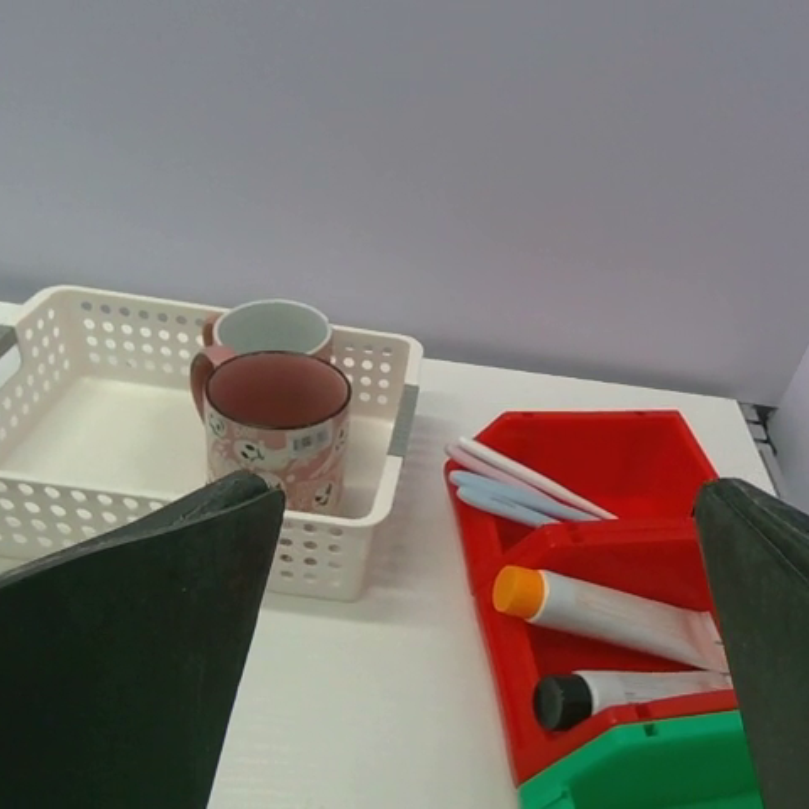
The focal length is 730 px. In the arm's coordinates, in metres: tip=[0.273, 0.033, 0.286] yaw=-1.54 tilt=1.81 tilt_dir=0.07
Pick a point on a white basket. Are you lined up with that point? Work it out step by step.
White basket: pixel (44, 496)
Where the gripper would land if lowered straight down: below the picture
Error right in the picture: about -0.228 m
Error up in the picture: about 0.189 m
Picture right, in the arm's axes = (cos(yaw), sin(yaw)) = (cos(-1.54), sin(-1.54)) = (0.031, -1.000)
Picture up, in the arm's axes = (-sin(yaw), cos(yaw)) = (1.000, 0.031)
Move = error right * picture right + error up * picture up = -0.228 * (0.031, -1.000) + 0.189 * (1.000, 0.031) = (0.182, 0.234) m
New position = tip + move = (0.273, 0.033) + (0.182, 0.234) = (0.455, 0.267) m
Length of the move = sqrt(0.182^2 + 0.234^2) = 0.296 m
Lined up (within 0.02 m)? 0.296 >= 0.02, so no
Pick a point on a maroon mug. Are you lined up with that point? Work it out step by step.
Maroon mug: pixel (280, 423)
Where the gripper would land if lowered straight down: below the picture
Error right in the picture: about -0.099 m
Error up in the picture: about 0.216 m
Picture right, in the arm's axes = (cos(yaw), sin(yaw)) = (cos(-1.54), sin(-1.54)) = (0.031, -1.000)
Picture up, in the arm's axes = (-sin(yaw), cos(yaw)) = (1.000, 0.031)
Move = error right * picture right + error up * picture up = -0.099 * (0.031, -1.000) + 0.216 * (1.000, 0.031) = (0.213, 0.106) m
New position = tip + move = (0.273, 0.033) + (0.213, 0.106) = (0.486, 0.139) m
Length of the move = sqrt(0.213^2 + 0.106^2) = 0.238 m
Lined up (within 0.02 m)? 0.238 >= 0.02, so no
